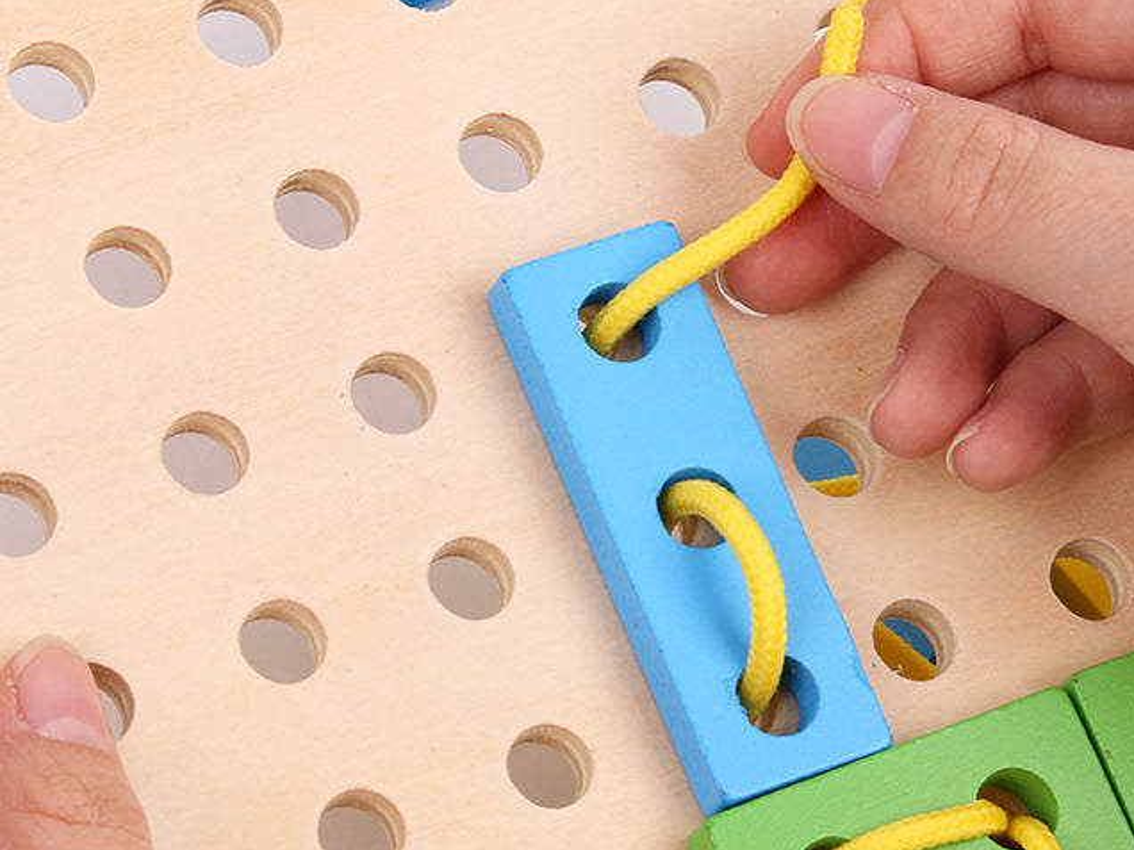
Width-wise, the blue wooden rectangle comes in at 2.9 cm.
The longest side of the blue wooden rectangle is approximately 8.3 cm.
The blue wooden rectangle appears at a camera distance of 36.6 cm.
